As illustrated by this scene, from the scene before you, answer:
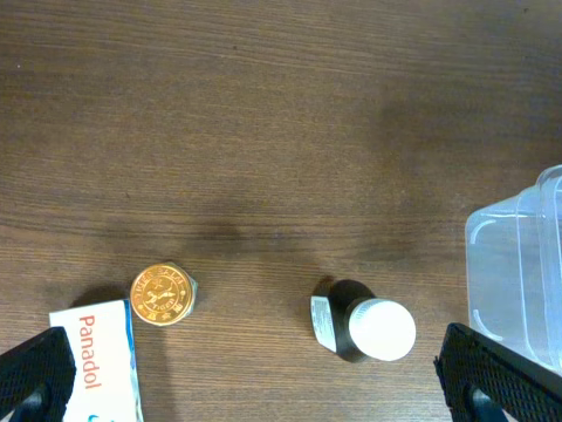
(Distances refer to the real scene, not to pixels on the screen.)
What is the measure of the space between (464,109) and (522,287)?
7.05 inches

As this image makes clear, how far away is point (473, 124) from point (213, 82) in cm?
24.0

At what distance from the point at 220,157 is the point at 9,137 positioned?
0.174 metres

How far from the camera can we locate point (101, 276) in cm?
28.6

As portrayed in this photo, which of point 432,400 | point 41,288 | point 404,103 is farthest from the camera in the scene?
point 404,103

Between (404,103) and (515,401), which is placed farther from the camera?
(404,103)

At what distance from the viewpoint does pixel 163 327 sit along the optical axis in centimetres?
28.4

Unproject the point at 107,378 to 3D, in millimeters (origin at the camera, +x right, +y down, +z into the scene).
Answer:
(-116, 111, 245)

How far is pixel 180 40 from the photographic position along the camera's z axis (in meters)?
0.337

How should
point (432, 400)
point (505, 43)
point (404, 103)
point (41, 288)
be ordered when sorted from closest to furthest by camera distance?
point (41, 288) → point (432, 400) → point (404, 103) → point (505, 43)

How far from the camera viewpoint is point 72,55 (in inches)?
12.60

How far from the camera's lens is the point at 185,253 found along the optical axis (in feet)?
0.979

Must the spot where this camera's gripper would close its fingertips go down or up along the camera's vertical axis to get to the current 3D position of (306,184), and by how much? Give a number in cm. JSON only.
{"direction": "up", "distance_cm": 5.6}

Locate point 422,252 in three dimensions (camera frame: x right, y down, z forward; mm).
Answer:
(118, 35, 325)

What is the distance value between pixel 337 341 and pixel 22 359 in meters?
0.185

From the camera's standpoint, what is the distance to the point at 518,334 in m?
0.257

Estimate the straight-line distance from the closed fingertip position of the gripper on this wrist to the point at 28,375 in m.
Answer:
0.050

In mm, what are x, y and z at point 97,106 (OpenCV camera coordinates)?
(-156, -89, 314)

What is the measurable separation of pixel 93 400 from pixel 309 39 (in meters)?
0.340

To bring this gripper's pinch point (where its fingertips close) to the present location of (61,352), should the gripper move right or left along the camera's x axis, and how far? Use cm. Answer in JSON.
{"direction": "left", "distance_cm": 4.6}

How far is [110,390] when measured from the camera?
9.58 inches

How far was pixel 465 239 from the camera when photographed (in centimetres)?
33.3

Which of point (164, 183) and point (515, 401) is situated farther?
point (164, 183)

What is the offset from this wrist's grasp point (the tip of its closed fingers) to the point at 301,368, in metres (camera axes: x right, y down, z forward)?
(0.022, 0.087, 0.197)

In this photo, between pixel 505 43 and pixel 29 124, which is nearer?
pixel 29 124

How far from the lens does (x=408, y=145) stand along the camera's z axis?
345 mm

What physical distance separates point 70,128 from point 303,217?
0.208m
